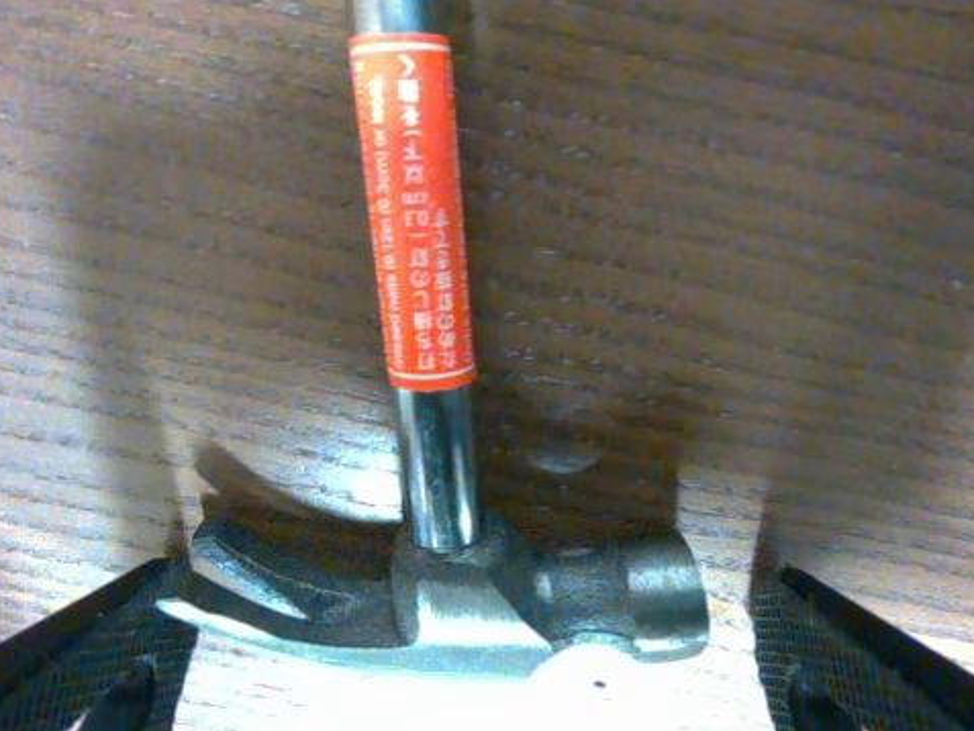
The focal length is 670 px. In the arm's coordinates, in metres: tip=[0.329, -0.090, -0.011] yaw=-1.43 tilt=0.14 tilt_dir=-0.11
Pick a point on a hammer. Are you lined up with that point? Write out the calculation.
Hammer: pixel (482, 603)
Spot straight below the gripper: (469, 601)
Error right in the picture: about 0.000 m
Error up in the picture: about 0.010 m
Picture right, in the arm's axes = (cos(yaw), sin(yaw)) = (cos(-1.43), sin(-1.43)) = (0.140, -0.990)
Picture up, in the arm's axes = (-sin(yaw), cos(yaw)) = (0.990, 0.140)
Move = error right * picture right + error up * picture up = 0.000 * (0.140, -0.990) + 0.010 * (0.990, 0.140) = (0.010, 0.001) m
Goal = tip + move = (0.329, -0.090) + (0.010, 0.001) = (0.339, -0.089) m
Length of the move = sqrt(0.010^2 + 0.001^2) = 0.010 m
Lined up (within 0.02 m)? 0.010 < 0.02, so yes
